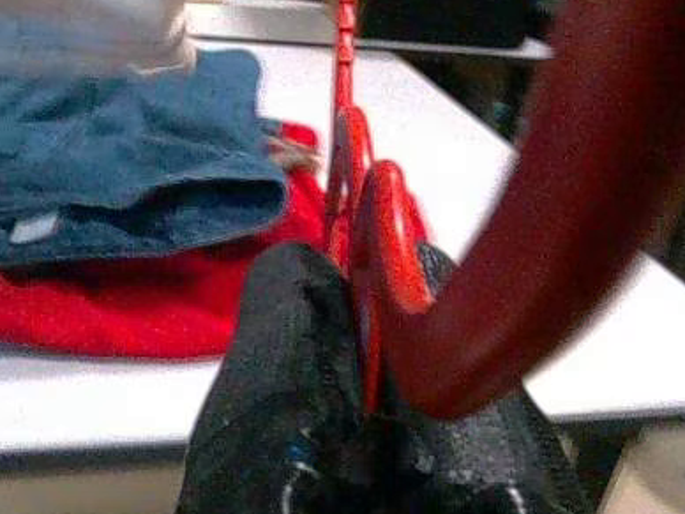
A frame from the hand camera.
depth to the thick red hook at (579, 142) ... 0.041 meters
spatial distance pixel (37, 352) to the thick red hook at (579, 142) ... 0.301 meters
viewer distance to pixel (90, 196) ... 0.348 meters
